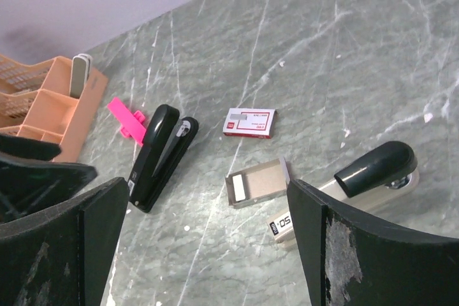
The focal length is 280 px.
What's the actual width across the stapler at x=170, y=133? Measure in centimetres. 5.6 centimeters
Figure out the length of the stapler at x=170, y=133. Measure in centimetres. 13.7 centimeters
How long is the small box at x=249, y=121, measured along its longest visible side? Measure in centimetres. 6.8 centimeters
how far away is the stapler at x=170, y=133 from the camera in this shot
Measure in centimetres. 39.5 centimeters
Range to the small box at x=249, y=121? Measure in centimetres. 37.1 centimeters
